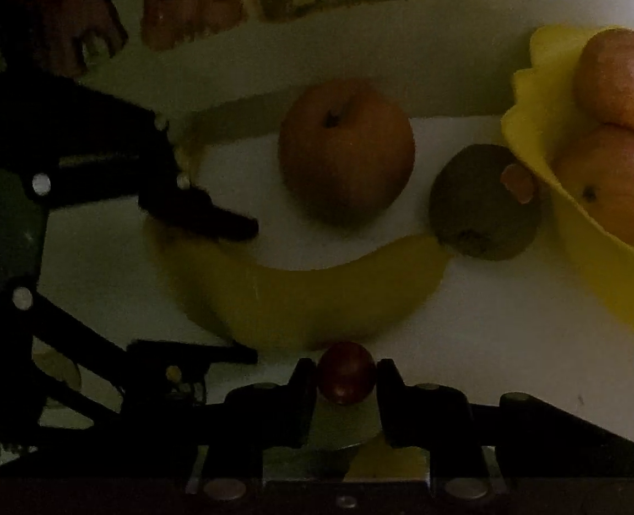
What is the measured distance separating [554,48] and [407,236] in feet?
0.51

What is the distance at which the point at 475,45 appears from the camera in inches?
8.40

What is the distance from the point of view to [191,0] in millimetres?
164

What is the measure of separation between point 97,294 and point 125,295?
19 mm

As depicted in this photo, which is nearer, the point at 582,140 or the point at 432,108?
the point at 582,140

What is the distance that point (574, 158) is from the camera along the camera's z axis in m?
0.18

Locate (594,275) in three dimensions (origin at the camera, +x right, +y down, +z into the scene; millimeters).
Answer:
(135, 8, 168)

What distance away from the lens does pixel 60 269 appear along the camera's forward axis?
21.9 cm

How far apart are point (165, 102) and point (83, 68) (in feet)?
0.18

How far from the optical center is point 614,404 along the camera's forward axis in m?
0.17

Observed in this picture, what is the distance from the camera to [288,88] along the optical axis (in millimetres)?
229

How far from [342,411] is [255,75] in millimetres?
182

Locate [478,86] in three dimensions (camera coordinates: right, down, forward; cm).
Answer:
(10.6, -11.6, 24.3)

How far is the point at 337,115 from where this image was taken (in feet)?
0.63

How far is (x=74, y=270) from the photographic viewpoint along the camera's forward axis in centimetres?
21.8

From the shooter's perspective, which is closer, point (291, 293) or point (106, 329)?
point (291, 293)

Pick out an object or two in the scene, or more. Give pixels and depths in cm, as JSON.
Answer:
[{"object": "white desk", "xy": [479, 332], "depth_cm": 19.5}, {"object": "banana", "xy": [308, 302], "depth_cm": 18.0}, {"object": "small red fruit", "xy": [346, 372], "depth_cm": 13.4}]

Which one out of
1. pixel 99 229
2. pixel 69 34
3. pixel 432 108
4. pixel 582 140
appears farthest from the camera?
pixel 432 108
